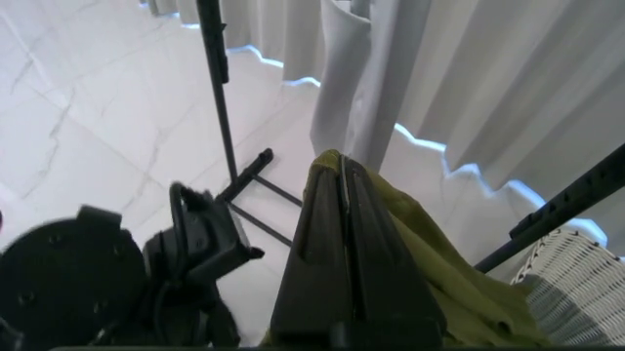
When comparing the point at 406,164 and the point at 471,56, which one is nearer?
the point at 471,56

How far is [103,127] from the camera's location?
122.7cm

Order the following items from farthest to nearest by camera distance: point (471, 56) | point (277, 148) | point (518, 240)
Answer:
point (277, 148) → point (471, 56) → point (518, 240)

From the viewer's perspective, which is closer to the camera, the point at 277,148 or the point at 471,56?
the point at 471,56

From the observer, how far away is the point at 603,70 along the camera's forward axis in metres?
0.798

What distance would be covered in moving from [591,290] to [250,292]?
0.788 metres

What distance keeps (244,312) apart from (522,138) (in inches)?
40.55

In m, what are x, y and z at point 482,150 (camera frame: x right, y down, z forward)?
(0.637, -0.086, 1.150)

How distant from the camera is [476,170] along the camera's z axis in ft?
4.044

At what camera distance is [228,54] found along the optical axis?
1.581 metres

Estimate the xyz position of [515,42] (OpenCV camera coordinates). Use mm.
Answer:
(589, -377, 892)

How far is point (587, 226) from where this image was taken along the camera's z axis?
1.119 m

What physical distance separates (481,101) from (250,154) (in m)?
0.834

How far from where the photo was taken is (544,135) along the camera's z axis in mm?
970

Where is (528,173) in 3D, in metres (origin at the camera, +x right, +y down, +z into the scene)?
(0.795, -0.004, 1.129)

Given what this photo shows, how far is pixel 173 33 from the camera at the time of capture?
5.423ft

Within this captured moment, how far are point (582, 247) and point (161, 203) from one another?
1118mm

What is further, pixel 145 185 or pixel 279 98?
pixel 279 98

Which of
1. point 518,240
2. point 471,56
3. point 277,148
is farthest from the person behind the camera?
point 277,148

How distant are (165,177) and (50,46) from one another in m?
1.038

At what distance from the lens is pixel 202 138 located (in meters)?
1.237

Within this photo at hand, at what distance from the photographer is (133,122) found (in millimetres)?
1255

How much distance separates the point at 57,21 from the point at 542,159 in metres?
2.303
